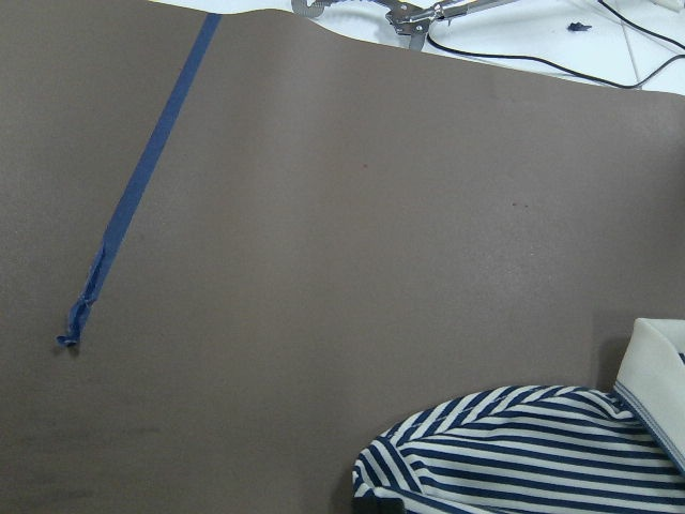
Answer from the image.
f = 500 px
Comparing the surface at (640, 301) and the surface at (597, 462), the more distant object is the surface at (640, 301).
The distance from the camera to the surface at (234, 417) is 0.215 m.
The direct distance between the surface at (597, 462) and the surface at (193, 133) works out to 0.270 m.
